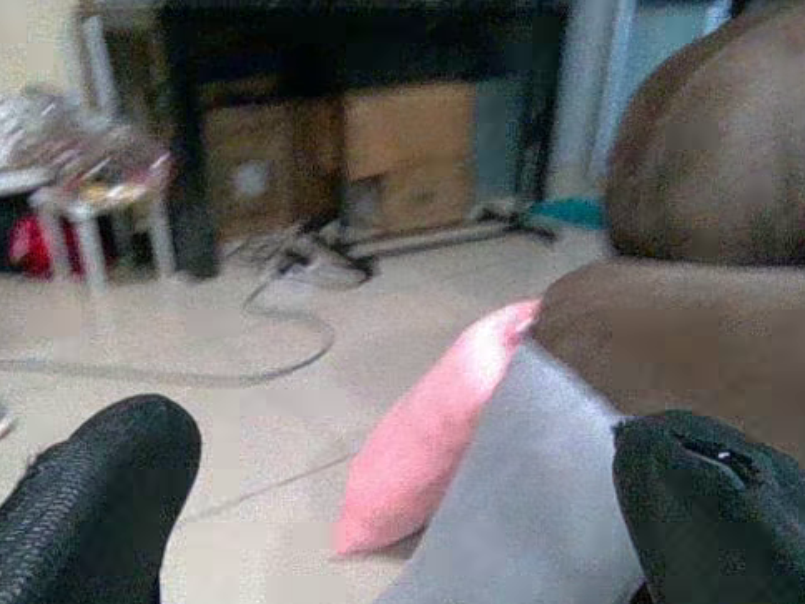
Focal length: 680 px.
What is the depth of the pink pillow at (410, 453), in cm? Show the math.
Real size ≈ 36.5 cm
Edge pixels: (360, 552), (479, 319)
Apparent size = √((479 - 360)² + (552 - 319)²) = 262 px
Depth = focal length × real size / apparent size = 680 × 36.5 / 262 = 94.7 cm
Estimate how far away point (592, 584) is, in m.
0.52
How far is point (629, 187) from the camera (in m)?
0.86
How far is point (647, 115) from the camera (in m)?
0.84
